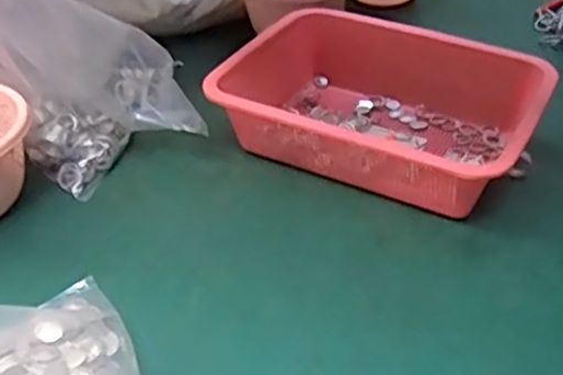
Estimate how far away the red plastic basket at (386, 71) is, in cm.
71.1
